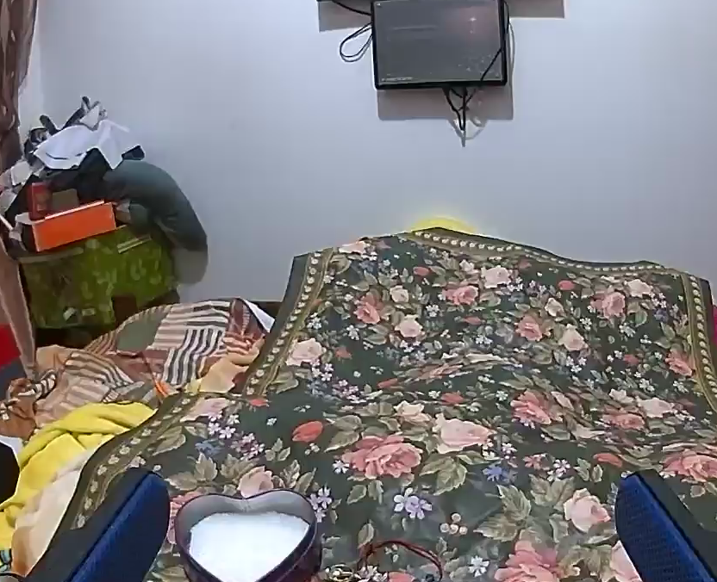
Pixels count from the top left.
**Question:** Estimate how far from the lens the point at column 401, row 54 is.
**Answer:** I'd say 147.5 centimetres.

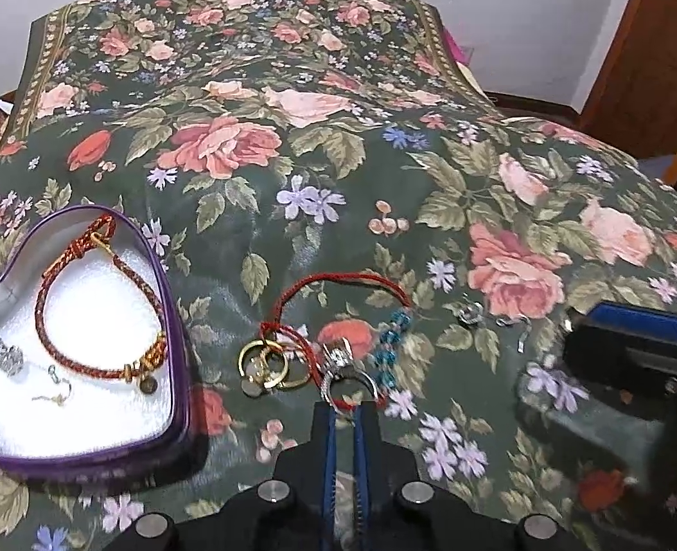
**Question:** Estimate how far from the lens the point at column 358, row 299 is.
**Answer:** I'd say 16.5 centimetres.

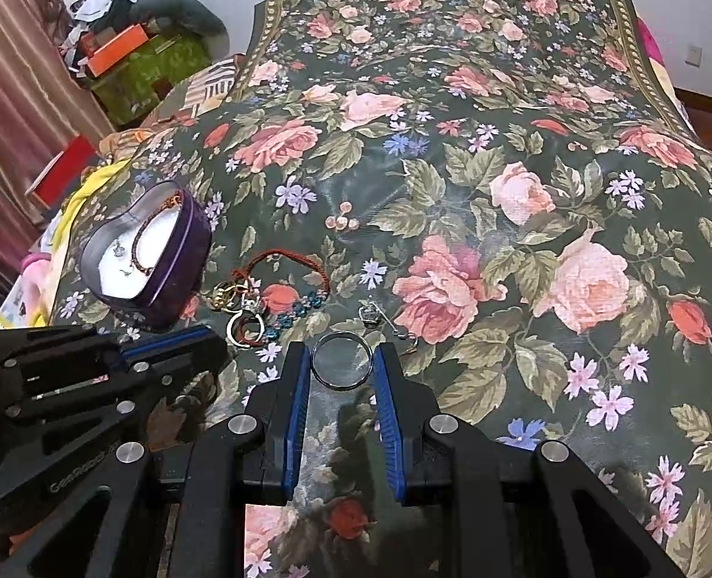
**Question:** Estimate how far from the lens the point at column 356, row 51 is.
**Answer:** I'd say 50.5 centimetres.

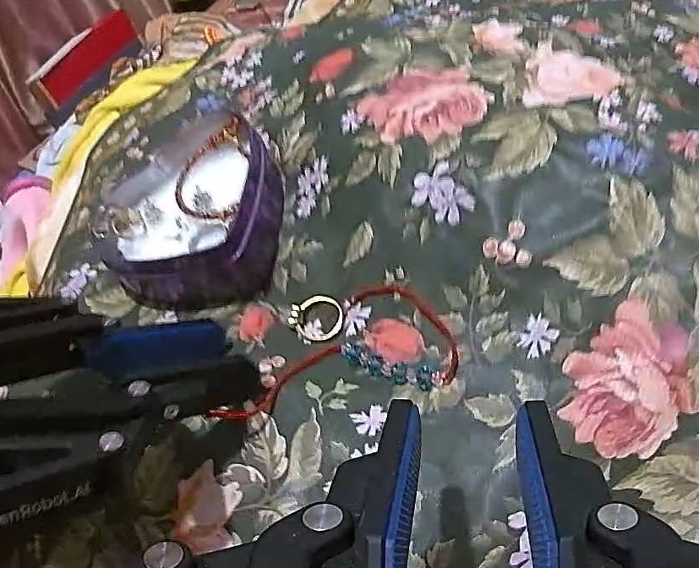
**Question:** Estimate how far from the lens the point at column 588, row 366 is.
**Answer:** I'd say 16.6 centimetres.

